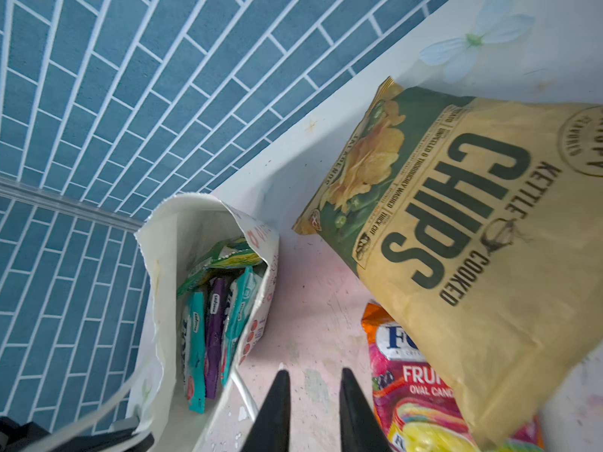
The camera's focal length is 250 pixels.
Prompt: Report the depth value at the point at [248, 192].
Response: Estimated at 553 mm.

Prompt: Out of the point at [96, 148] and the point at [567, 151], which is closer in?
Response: The point at [567, 151] is nearer the lens.

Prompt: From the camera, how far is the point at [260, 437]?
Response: 63 mm.

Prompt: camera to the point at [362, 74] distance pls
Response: The depth is 418 mm.

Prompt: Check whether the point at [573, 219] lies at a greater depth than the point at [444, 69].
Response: no

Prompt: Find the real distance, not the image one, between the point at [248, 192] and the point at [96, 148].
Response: Around 353 mm, point to point.

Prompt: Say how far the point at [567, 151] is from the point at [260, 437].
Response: Straight line: 224 mm.

